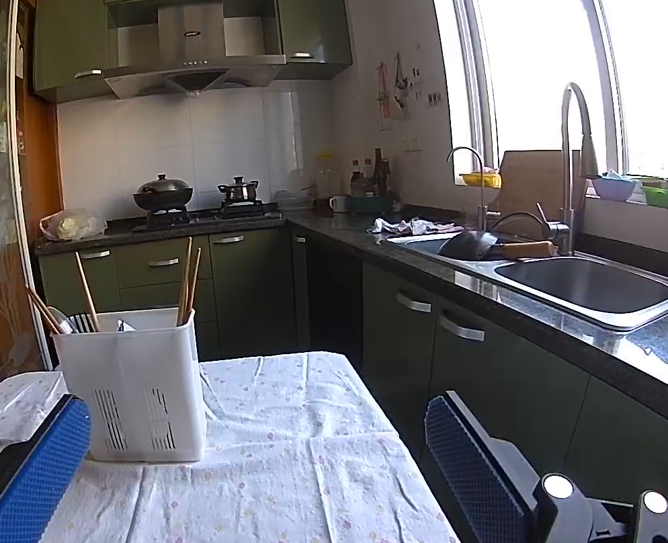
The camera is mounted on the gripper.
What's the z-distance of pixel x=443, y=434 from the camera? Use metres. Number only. 0.098
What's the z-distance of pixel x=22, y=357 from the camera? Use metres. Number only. 1.412
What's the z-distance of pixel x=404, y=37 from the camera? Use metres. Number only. 1.756
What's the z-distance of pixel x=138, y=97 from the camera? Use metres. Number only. 2.158
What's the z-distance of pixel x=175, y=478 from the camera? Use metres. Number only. 0.358
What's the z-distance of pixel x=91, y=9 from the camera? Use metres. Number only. 1.629
